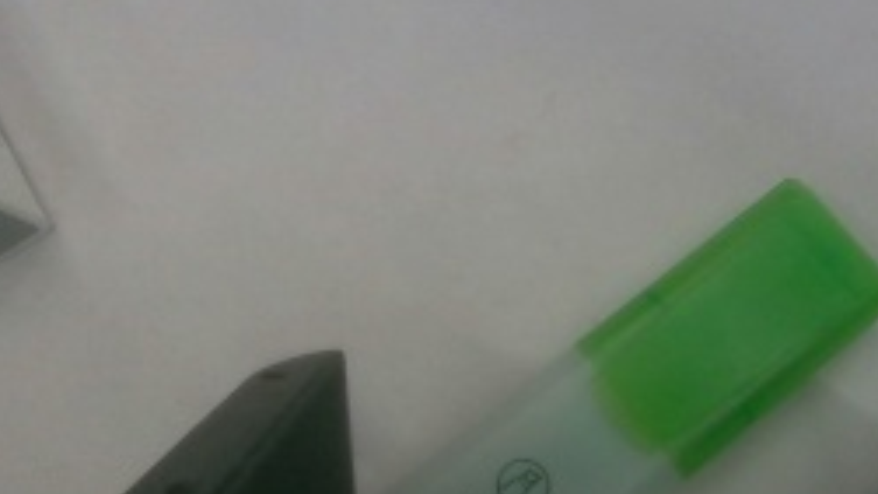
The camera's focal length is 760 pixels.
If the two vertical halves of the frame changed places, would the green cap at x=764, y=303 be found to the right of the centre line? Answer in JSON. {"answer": "no"}
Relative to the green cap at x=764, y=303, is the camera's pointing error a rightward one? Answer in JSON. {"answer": "no"}
